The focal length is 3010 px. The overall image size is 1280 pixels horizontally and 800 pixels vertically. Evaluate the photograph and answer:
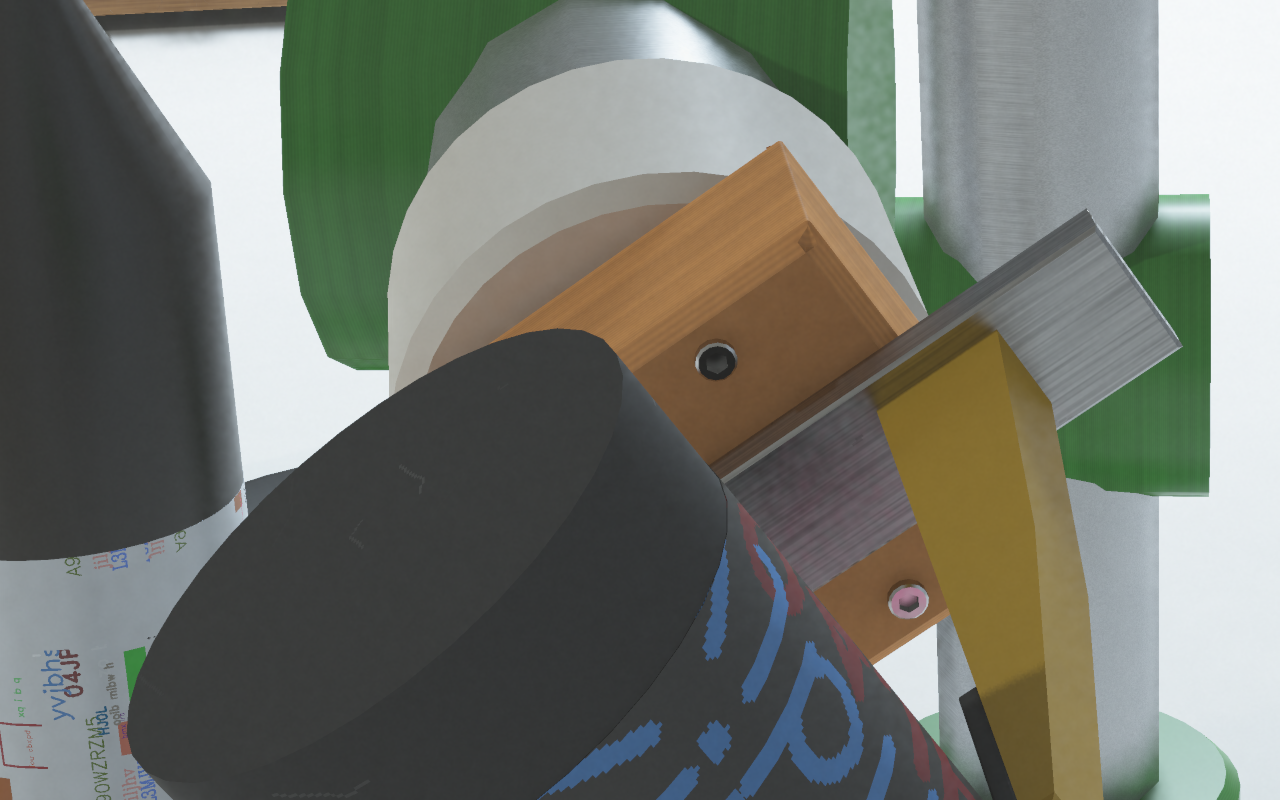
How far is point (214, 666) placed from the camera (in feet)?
0.84

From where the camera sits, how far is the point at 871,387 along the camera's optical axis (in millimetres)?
347

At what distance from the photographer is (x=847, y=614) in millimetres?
367

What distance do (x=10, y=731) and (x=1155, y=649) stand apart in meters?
0.31

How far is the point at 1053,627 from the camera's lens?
0.978ft

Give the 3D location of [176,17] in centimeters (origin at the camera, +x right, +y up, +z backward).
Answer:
(-31.8, 26.3, -206.8)

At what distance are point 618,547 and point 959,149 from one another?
0.54 meters

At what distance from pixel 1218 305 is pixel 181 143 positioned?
2.331ft

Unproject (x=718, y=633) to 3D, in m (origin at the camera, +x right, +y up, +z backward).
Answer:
(0.006, -0.019, -0.245)

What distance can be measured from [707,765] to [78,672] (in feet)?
1.70

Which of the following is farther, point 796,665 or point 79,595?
point 79,595

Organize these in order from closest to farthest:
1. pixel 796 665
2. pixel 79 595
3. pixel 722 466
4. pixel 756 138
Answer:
1. pixel 796 665
2. pixel 722 466
3. pixel 756 138
4. pixel 79 595

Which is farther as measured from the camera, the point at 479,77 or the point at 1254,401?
the point at 1254,401

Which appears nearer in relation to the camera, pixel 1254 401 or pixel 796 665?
pixel 796 665

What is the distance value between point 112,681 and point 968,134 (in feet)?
0.84

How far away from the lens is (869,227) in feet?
1.27

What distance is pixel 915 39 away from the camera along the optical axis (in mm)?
1876

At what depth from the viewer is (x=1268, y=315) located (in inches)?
52.48

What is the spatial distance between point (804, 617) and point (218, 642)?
5.1 centimetres

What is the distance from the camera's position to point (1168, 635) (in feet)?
3.35

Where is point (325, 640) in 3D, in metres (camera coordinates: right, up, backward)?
(-0.026, -0.020, -0.247)

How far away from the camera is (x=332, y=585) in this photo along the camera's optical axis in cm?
25.4

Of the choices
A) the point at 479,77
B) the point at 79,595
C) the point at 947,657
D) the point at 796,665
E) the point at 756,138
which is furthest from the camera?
the point at 947,657
